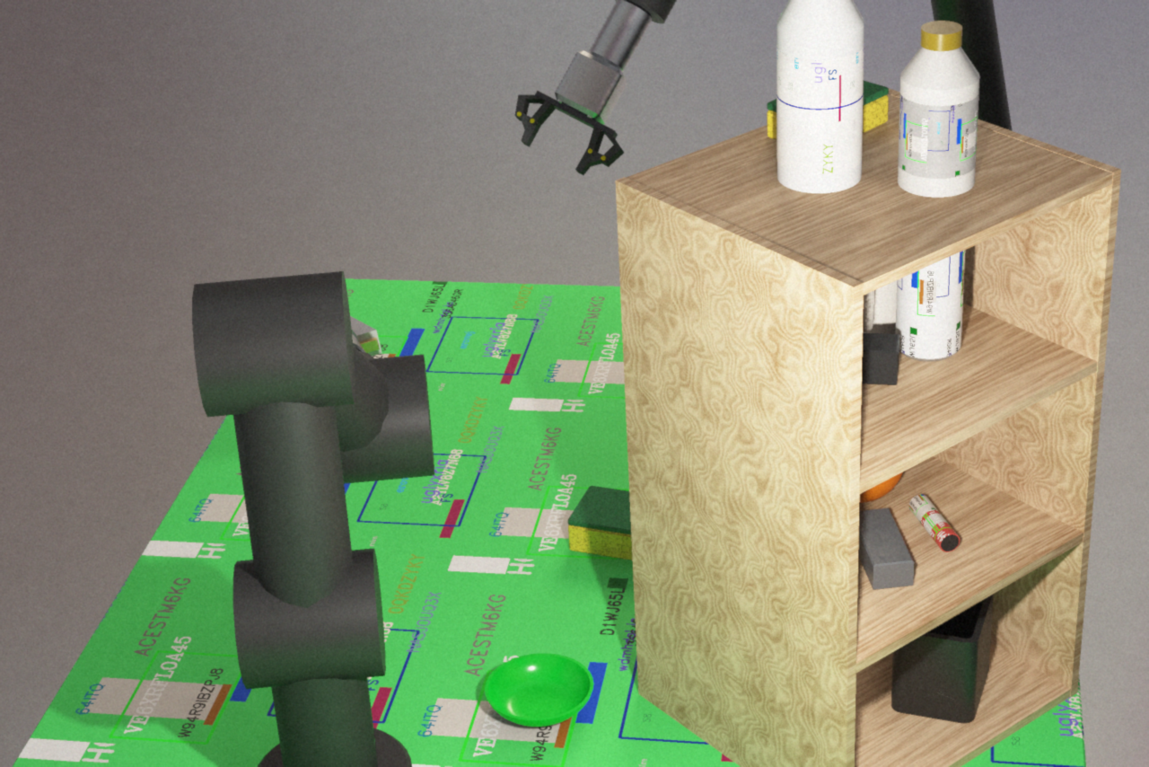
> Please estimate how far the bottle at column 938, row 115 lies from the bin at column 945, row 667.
roughly 50 cm
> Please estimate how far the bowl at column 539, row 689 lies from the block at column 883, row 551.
roughly 36 cm
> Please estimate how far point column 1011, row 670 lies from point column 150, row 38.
roughly 474 cm
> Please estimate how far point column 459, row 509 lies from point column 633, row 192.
roughly 63 cm
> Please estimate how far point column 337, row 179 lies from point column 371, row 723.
roughly 353 cm
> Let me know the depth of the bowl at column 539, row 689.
roughly 187 cm
